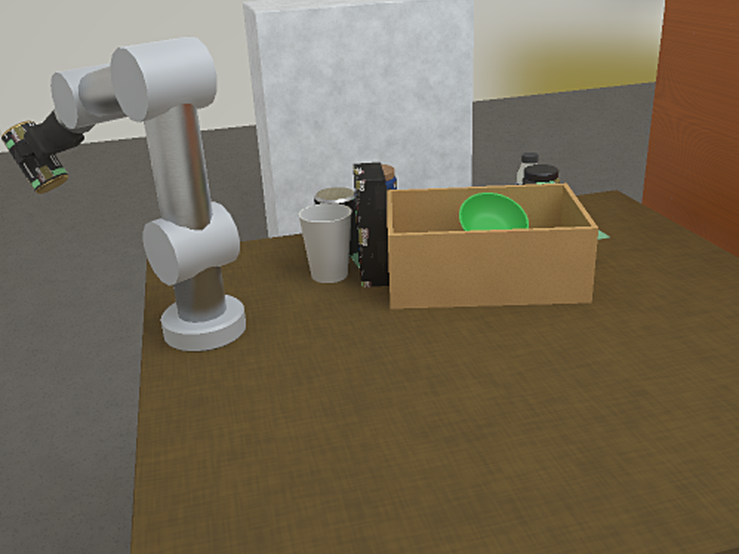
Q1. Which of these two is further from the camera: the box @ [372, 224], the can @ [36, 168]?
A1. The can lies farther out.

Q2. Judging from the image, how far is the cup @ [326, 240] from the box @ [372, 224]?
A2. Looks like 80 mm.

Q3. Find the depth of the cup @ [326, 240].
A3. Estimated at 1153 mm.

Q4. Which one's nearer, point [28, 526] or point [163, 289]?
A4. point [163, 289]

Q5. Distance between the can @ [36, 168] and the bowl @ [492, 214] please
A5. Roughly 819 mm in a straight line.

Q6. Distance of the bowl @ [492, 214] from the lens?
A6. I'd say 1181 mm.

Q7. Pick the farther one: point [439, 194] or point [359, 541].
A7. Point [439, 194] is more distant.

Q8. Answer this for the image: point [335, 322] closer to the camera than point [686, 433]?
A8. No.

